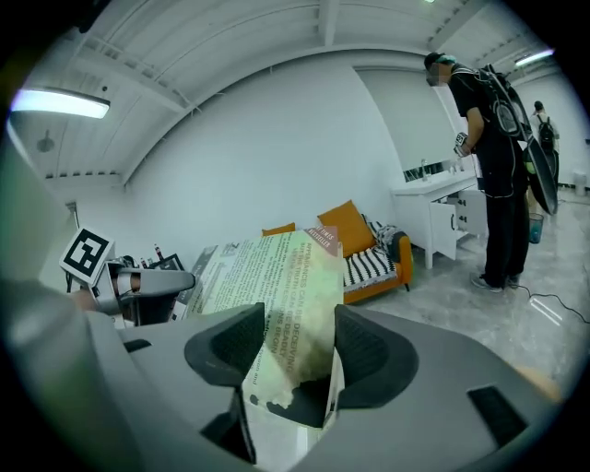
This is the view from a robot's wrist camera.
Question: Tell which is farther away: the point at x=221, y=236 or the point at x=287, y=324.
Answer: The point at x=221, y=236.

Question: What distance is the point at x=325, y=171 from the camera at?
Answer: 1.38 meters.

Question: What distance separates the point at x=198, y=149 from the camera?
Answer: 1.36 meters.

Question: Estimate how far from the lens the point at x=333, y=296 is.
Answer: 0.11 meters.

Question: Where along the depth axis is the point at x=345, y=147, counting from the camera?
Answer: 1.30 meters.

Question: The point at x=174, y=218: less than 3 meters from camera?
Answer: Yes.

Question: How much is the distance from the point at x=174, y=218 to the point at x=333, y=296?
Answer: 2.36 meters.

